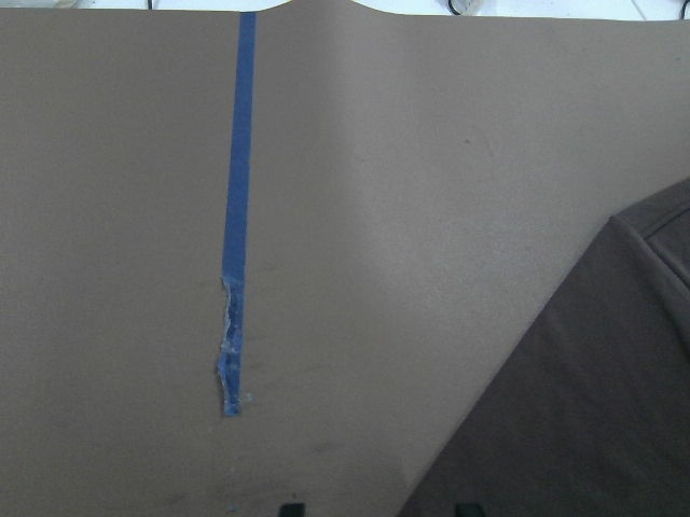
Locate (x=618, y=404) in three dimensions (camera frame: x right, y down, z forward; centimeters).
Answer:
(10.8, 5.7, 19.9)

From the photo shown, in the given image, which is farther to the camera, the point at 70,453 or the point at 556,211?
the point at 556,211

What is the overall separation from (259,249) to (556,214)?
147 mm

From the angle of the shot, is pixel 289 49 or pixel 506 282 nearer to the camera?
pixel 506 282

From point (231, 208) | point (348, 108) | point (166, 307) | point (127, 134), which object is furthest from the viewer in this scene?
point (348, 108)

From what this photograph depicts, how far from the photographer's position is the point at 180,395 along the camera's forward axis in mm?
190

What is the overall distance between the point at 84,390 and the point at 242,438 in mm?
63

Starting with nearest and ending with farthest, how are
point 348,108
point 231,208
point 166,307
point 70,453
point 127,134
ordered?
point 70,453 < point 166,307 < point 231,208 < point 127,134 < point 348,108

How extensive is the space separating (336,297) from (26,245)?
139 millimetres

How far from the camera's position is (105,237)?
8.88 inches

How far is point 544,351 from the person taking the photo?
0.686 feet

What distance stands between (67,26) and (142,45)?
51 millimetres

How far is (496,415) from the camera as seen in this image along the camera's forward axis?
7.63 inches

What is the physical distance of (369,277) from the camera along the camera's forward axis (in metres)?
0.223

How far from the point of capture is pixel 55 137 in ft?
0.837

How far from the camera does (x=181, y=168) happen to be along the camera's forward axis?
0.250m

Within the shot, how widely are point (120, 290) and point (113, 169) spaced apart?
7.0cm

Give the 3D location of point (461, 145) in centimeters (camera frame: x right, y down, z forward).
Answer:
(6.3, -6.2, 27.1)

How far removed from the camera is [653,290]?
22.8 centimetres

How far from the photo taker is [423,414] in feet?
0.631

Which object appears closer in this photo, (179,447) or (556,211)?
(179,447)

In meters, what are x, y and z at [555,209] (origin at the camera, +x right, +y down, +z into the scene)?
(0.105, -0.026, 0.252)

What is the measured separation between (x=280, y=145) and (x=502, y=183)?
117mm
